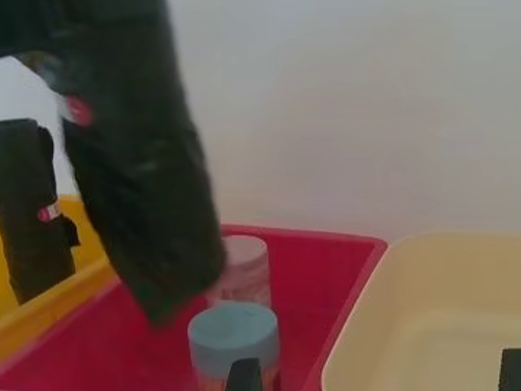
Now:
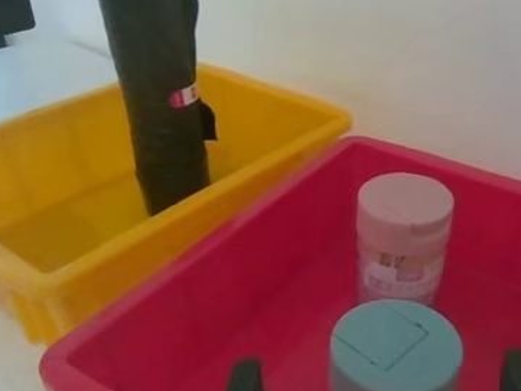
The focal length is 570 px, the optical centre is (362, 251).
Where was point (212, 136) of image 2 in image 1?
[76, 242]
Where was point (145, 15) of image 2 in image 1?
[12, 154]
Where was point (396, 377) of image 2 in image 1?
[233, 338]
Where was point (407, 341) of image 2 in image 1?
[239, 320]
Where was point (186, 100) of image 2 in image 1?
[51, 215]
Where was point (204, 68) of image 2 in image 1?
[58, 197]
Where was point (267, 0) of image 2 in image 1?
hidden
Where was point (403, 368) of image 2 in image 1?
[237, 333]
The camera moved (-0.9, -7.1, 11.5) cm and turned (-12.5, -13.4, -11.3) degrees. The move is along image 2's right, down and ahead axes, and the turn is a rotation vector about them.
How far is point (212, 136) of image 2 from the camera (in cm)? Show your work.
In image 1: (76, 242)
Lens distortion: small
Corrected for the turn = (76, 242) rotated by (12.5, 13.4, 11.3) degrees = (239, 80)
Disparity in y = 80 − 136 = -56 px
Pixels from centre = 80 − 251 = -171 px
Depth = (focal length × move down − pixels from centre × move ahead) ÷ disparity = (570 × (-7.1) − (-171) × 11.5) ÷ (-56) = (-4047 − (-1966.5)) ÷ (-56) = -2080.5 ÷ (-56) = 37.2 cm
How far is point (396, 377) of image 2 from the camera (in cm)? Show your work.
In image 1: (233, 338)
Lens distortion: small
Corrected for the turn = (233, 338) rotated by (12.5, 13.4, 11.3) degrees = (367, 199)
Disparity in y = 199 − 377 = -178 px
Pixels from centre = 199 − 251 = -52 px
Depth = (focal length × move down − pixels from centre × move ahead) ÷ disparity = (570 × (-7.1) − (-52) × 11.5) ÷ (-178) = (-4047 − (-598)) ÷ (-178) = -3449 ÷ (-178) = 19.4 cm
